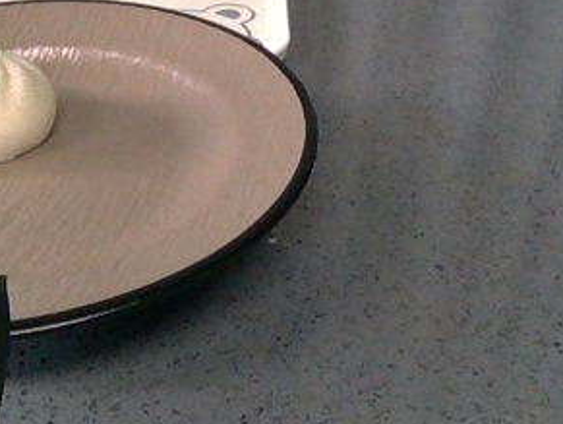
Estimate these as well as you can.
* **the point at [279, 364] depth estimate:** 259 millimeters.
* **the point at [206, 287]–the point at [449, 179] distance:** 130 millimeters.
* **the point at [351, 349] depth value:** 266 millimeters.
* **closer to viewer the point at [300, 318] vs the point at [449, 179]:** The point at [300, 318].
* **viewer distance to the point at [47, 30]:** 360 millimeters.
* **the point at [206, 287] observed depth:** 287 millimeters.
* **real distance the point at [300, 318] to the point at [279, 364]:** 23 millimeters.
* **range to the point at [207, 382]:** 252 millimeters.
